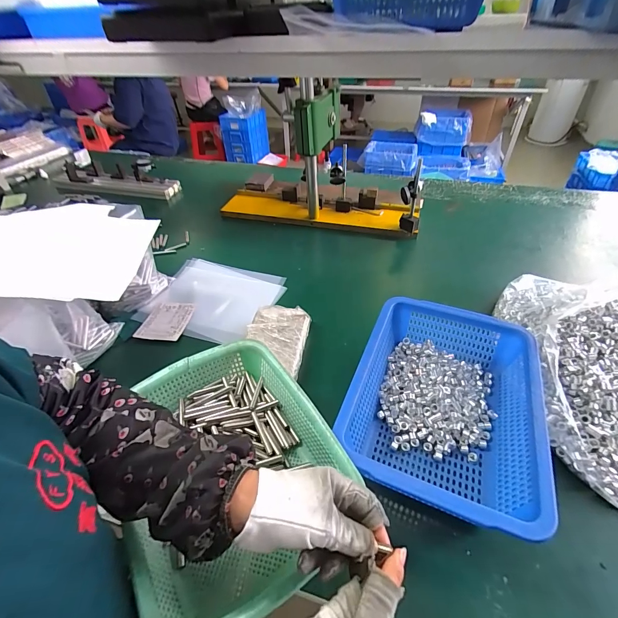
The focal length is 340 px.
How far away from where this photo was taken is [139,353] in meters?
0.69

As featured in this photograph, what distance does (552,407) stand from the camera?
0.50 m

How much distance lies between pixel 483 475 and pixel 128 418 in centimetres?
44.2

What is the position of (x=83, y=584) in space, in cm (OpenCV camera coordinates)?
(-13.2, 16.0, 21.5)

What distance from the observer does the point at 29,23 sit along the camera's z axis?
22.21 inches

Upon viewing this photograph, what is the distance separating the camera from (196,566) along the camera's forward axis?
1.210ft

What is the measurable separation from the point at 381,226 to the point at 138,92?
229.9 cm

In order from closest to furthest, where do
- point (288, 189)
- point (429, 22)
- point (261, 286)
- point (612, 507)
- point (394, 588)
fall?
point (394, 588), point (429, 22), point (612, 507), point (261, 286), point (288, 189)

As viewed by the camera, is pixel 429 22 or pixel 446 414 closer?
pixel 429 22

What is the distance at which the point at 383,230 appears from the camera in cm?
96.2

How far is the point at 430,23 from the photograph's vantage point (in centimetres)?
39.0

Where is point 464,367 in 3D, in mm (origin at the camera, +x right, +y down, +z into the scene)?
(264, 95, 580)

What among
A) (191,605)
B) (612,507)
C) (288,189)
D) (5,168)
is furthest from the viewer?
(5,168)

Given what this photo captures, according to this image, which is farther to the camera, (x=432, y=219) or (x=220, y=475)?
(x=432, y=219)

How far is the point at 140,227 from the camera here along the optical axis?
650 millimetres

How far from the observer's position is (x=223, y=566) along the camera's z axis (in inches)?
14.51

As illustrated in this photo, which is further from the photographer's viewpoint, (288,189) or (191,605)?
(288,189)

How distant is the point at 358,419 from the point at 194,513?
250 millimetres

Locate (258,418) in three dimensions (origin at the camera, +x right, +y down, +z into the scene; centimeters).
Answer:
(-6.8, 14.6, 47.8)

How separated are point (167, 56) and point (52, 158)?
149.2cm

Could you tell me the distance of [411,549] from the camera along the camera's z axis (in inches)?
17.36

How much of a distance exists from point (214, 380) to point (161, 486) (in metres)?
0.25

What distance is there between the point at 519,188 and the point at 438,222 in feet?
1.38
